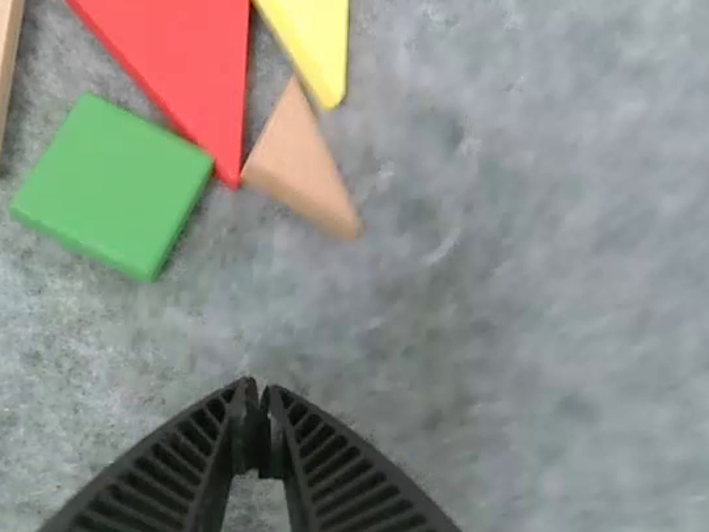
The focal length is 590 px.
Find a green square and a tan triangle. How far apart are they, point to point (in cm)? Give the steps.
Green square: pixel (115, 185), depth ≈ 14.1 cm
Tan triangle: pixel (290, 165), depth ≈ 15.8 cm
Difference across the image ≈ 4.2 cm
Depth difference = 15.8 - 14.1 = 1.7 cm
Distance = sqrt(difference across the image^2 + depth difference^2) = sqrt(4.2^2 + 1.7^2) = 4.5 cm
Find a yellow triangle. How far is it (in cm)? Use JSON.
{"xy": [308, 19], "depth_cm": 16.2}
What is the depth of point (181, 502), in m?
0.092
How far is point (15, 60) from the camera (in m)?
0.148
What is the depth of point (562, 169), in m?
0.186
